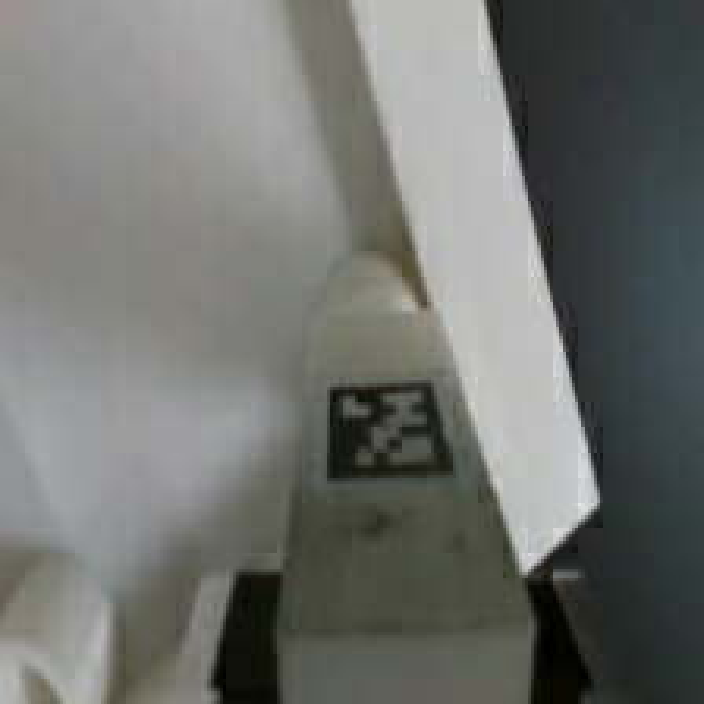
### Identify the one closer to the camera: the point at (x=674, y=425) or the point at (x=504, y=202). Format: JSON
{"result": "point at (x=504, y=202)"}

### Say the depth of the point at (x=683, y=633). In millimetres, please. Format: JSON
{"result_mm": 178}

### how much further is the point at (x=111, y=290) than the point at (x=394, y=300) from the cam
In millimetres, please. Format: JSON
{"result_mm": 22}

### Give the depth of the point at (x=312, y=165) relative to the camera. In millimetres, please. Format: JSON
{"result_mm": 146}

